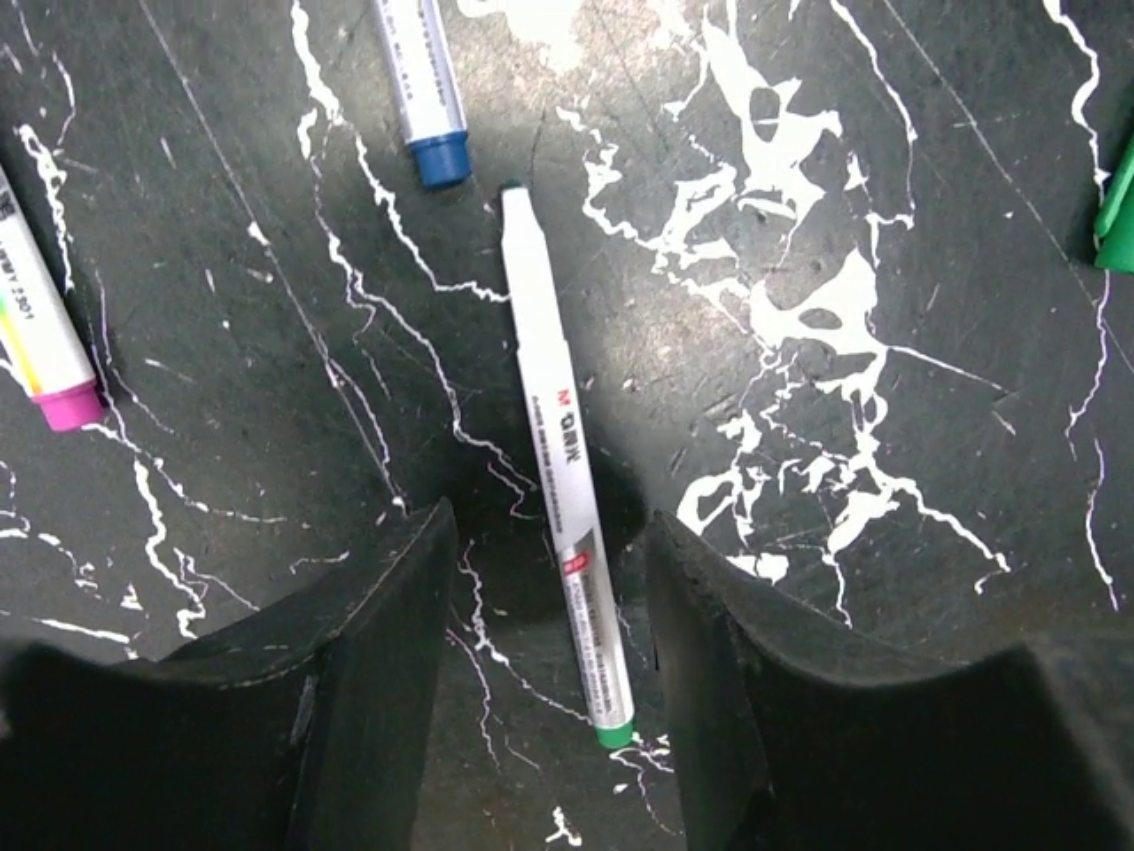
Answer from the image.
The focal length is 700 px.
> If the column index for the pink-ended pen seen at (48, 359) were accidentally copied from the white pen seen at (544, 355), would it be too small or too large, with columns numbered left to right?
too large
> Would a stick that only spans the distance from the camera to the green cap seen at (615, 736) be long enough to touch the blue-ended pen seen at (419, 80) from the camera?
yes
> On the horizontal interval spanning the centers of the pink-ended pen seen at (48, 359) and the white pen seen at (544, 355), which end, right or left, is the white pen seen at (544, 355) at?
right
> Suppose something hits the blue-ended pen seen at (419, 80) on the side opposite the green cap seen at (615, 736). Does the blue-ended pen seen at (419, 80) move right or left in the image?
right
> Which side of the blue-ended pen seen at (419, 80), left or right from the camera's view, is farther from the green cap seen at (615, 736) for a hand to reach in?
left
